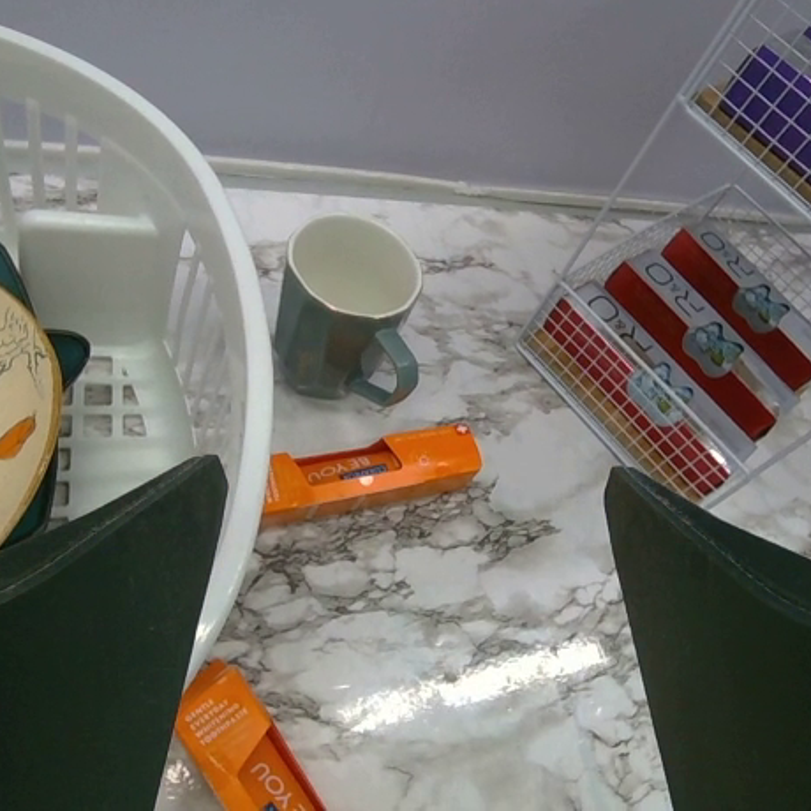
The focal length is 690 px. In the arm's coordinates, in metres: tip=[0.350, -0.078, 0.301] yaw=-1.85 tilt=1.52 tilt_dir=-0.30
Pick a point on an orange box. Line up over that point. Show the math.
Orange box: pixel (226, 730)
Spot straight below the gripper: (261, 720)
Error right in the picture ~ -0.016 m
Error up in the picture ~ -0.006 m
Picture right, in the arm's axes = (cos(yaw), sin(yaw)) = (cos(-1.85), sin(-1.85)) = (-0.276, -0.961)
Picture up, in the arm's axes = (-sin(yaw), cos(yaw)) = (0.961, -0.276)
Move = error right * picture right + error up * picture up = -0.016 * (-0.276, -0.961) + (-0.006) * (0.961, -0.276) = (-0.001, 0.017) m
Target = tip + move = (0.350, -0.078) + (-0.001, 0.017) = (0.349, -0.061) m
Distance to move = sqrt((-0.001)**2 + 0.017**2) = 0.017 m
Lined up before moving (within 0.02 m)? 0.017 < 0.02, so yes
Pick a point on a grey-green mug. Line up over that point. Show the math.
Grey-green mug: pixel (351, 277)
Spot straight below the gripper: (261, 720)
Error right in the picture ~ 0.011 m
Error up in the picture ~ 0.245 m
Picture right, in the arm's axes = (cos(yaw), sin(yaw)) = (cos(-1.85), sin(-1.85)) = (-0.276, -0.961)
Picture up, in the arm's axes = (-sin(yaw), cos(yaw)) = (0.961, -0.276)
Move = error right * picture right + error up * picture up = 0.011 * (-0.276, -0.961) + 0.245 * (0.961, -0.276) = (0.232, -0.078) m
Target = tip + move = (0.350, -0.078) + (0.232, -0.078) = (0.582, -0.156) m
Distance to move = sqrt(0.232**2 + (-0.078)**2) = 0.245 m
Lined up before moving (within 0.02 m)? 0.245 >= 0.02, so no
